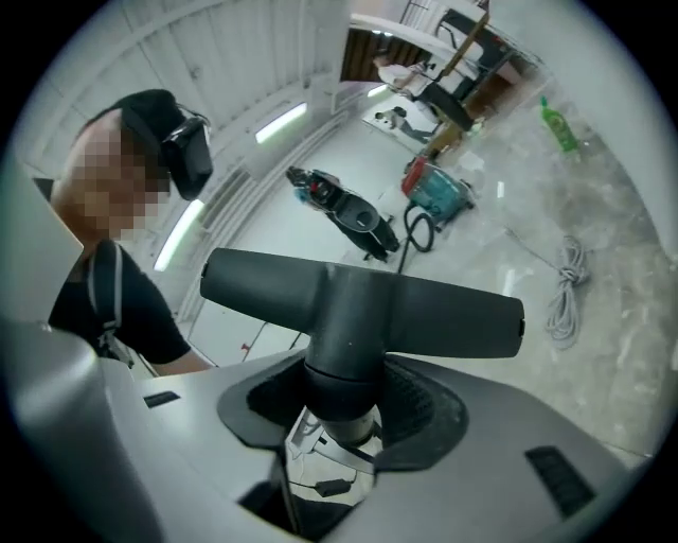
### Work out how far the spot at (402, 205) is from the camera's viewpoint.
I'd estimate 299 cm.

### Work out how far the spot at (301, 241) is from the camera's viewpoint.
I'd estimate 319 cm.

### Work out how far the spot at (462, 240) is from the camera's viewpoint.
I'd estimate 74 cm.

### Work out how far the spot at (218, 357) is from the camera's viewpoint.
I'd estimate 267 cm.

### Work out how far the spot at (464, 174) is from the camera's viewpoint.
I'd estimate 109 cm.

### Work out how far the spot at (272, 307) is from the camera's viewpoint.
I'd estimate 10 cm.

